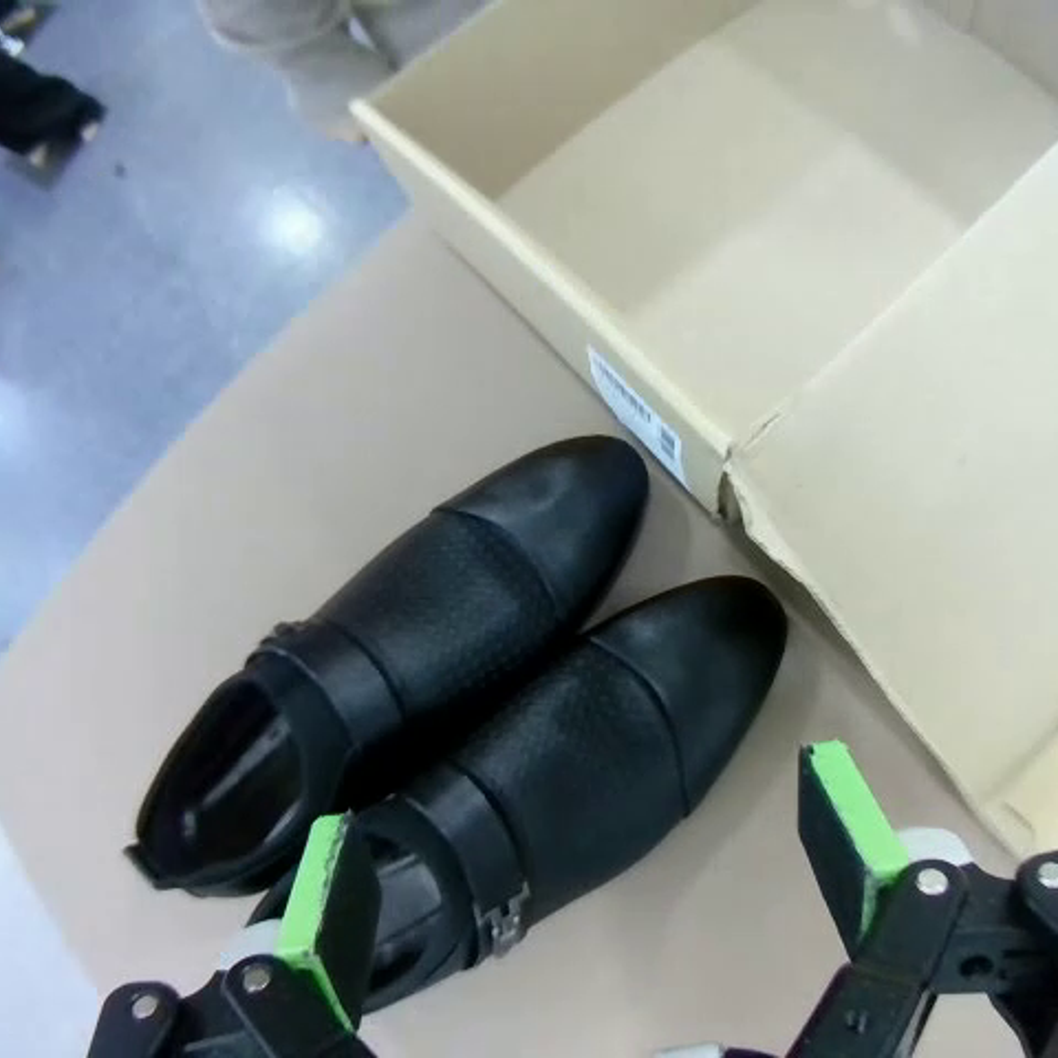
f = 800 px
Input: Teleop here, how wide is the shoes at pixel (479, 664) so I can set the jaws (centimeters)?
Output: 7.3 centimeters
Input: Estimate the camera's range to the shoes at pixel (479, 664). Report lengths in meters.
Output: 0.306 meters
